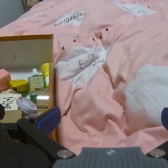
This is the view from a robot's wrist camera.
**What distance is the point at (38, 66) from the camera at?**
Depth: 47.6 centimeters.

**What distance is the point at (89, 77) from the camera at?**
Depth: 41.7 centimeters.

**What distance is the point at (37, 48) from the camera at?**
Depth: 43.6 centimeters.

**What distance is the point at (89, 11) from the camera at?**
Depth: 66.2 centimeters.

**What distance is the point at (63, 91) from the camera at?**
Depth: 37.9 centimeters.

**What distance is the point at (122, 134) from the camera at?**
Depth: 25.4 centimeters.

